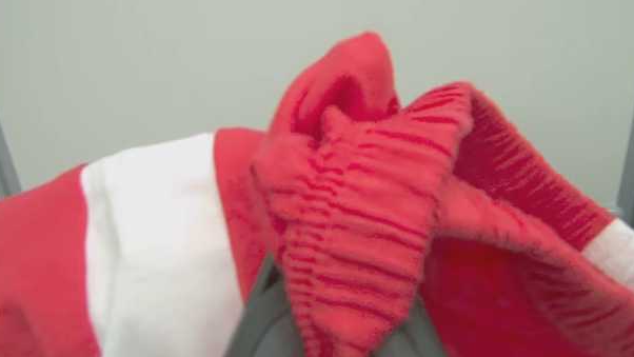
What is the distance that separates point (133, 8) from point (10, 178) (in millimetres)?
408

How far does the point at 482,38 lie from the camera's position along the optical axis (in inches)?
26.55

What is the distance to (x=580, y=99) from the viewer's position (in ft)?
2.25

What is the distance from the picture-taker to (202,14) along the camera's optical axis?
729 millimetres

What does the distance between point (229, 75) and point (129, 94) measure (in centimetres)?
16.6

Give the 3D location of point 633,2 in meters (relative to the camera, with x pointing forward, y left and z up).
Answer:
(0.622, -0.398, 0.221)

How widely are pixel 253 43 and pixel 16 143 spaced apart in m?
0.46

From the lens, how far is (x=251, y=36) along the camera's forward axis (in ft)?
2.39

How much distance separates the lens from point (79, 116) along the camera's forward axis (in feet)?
2.75

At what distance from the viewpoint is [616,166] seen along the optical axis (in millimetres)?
719

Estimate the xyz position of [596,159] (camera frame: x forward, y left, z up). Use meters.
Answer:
(0.719, -0.400, 0.027)

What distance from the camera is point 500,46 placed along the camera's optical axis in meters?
0.68

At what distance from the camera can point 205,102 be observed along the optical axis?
2.583ft

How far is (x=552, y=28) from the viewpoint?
2.141ft

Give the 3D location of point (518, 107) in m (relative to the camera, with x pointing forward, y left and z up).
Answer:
(0.707, -0.281, 0.098)
